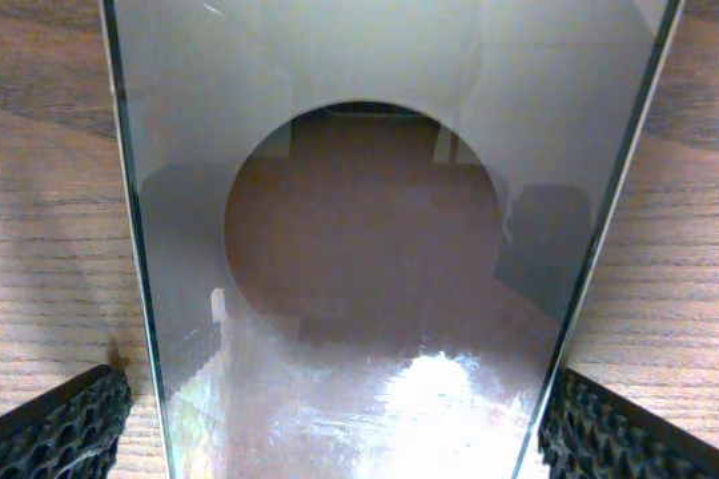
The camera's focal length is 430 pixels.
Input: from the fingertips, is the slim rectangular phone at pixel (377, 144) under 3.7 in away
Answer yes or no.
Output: yes
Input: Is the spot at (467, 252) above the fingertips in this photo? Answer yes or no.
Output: yes
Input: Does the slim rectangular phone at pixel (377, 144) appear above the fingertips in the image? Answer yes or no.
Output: yes
